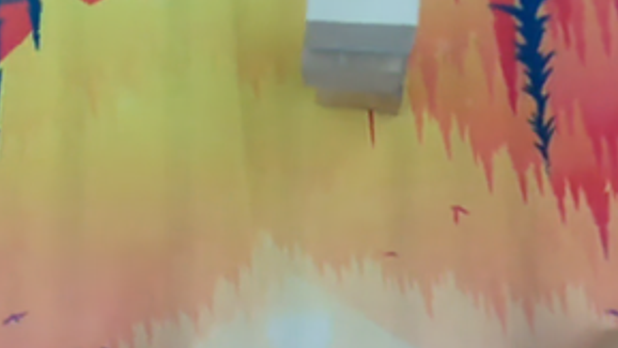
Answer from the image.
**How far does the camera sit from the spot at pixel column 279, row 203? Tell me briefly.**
Approximately 34.2 cm.

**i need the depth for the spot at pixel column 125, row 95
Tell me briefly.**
It's 34.9 cm away.

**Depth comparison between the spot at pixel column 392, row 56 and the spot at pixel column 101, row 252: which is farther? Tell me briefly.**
The spot at pixel column 101, row 252 is the farther one.

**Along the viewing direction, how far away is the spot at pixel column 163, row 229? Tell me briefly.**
Looks like 34.2 cm.

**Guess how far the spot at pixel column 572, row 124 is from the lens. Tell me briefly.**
Its depth is about 34.2 cm.

